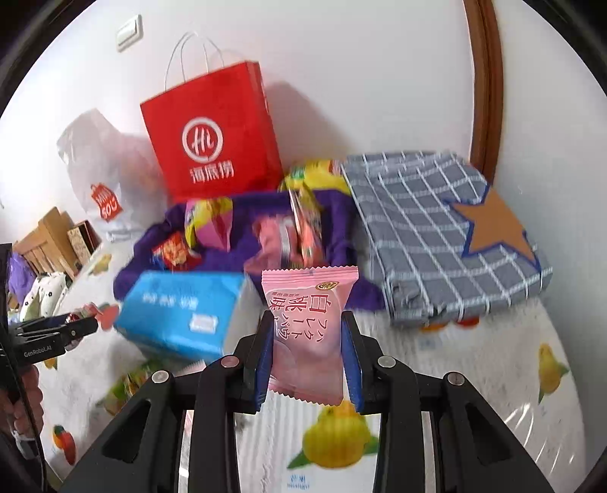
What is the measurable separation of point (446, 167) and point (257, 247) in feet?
1.159

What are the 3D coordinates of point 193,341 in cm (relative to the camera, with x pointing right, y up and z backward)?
(-9.5, -6.9, -16.9)

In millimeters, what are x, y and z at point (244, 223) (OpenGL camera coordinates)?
(-107, 58, -384)

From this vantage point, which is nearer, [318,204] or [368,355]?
[368,355]

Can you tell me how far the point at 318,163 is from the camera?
43.6 centimetres

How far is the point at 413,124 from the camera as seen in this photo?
0.411 metres

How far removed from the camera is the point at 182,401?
0.060 meters

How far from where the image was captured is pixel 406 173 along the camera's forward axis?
37.3 centimetres

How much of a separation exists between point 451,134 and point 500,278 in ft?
1.249

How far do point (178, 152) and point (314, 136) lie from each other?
27.7cm

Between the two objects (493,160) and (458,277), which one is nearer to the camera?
(458,277)

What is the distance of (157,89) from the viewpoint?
348 millimetres

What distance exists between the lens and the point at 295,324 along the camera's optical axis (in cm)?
10.5

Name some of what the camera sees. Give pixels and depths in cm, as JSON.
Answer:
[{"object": "folded gray checked cloth", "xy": [417, 228], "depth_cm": 28.8}, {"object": "pink candy packet", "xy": [309, 334], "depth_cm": 10.2}]

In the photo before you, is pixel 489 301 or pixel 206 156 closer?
pixel 489 301

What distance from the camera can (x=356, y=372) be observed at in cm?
7.5

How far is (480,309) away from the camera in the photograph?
193 millimetres

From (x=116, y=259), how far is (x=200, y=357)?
381 mm
